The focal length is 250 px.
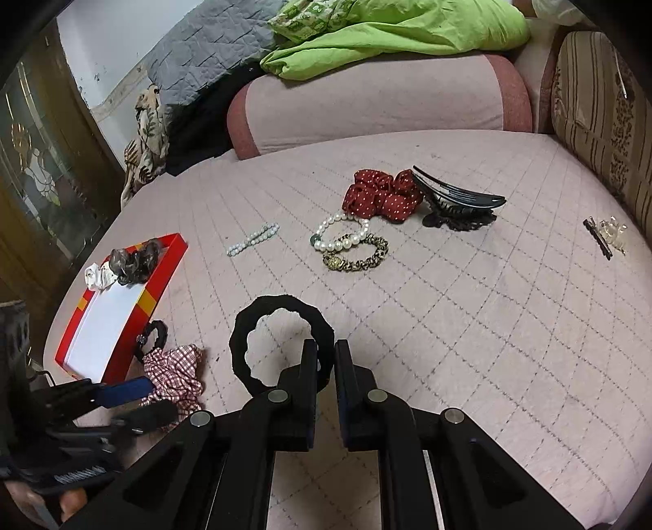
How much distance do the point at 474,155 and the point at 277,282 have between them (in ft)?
1.20

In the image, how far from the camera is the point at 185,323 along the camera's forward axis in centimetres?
25.4

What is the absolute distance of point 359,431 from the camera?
6.5 cm

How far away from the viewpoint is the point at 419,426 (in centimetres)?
6.5

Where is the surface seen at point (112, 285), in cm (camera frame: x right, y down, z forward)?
(-40.7, 0.8, 36.1)

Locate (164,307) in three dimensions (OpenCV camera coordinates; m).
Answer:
(-0.208, 0.035, 0.283)

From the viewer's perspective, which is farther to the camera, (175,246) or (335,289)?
(175,246)

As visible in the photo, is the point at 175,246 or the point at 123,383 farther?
the point at 175,246

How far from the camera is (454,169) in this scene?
0.30 m

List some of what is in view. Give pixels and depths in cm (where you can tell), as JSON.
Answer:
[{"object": "pearl bracelet", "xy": [342, 236]}, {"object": "pink bolster", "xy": [383, 97], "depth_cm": 43.0}, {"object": "plaid scrunchie", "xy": [175, 374], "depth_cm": 17.8}, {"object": "pale bead bracelet", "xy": [253, 241]}, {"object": "gold-leopard bracelet", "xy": [359, 256]}, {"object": "red dotted scrunchie", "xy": [378, 195], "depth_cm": 26.0}]

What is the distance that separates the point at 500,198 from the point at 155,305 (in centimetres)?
43.9

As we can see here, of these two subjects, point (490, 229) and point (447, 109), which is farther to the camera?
point (447, 109)

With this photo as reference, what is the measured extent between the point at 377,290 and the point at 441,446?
16.6 centimetres

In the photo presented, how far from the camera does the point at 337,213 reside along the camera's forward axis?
308 millimetres

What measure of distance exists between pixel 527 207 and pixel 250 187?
44.6 centimetres

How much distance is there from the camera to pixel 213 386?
0.631 ft

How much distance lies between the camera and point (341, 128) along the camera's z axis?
504 millimetres

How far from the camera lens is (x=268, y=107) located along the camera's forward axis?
503 millimetres
